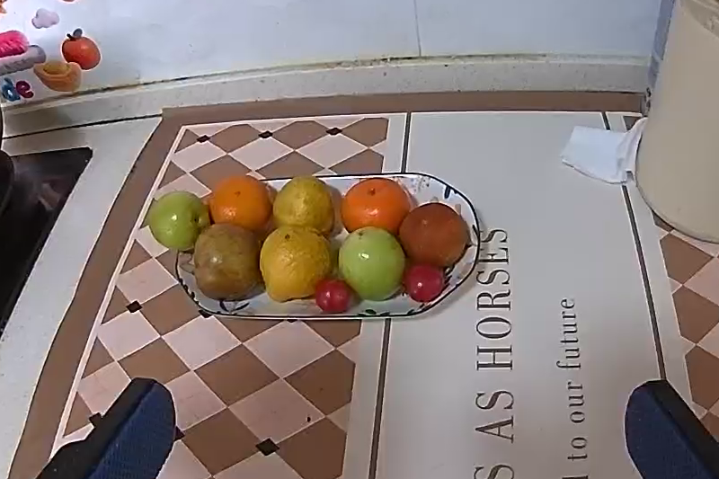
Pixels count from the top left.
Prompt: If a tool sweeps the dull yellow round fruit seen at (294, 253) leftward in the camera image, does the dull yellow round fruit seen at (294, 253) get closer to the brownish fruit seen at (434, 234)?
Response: no

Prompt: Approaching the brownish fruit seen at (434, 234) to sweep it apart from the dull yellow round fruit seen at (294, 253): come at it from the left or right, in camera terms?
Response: left

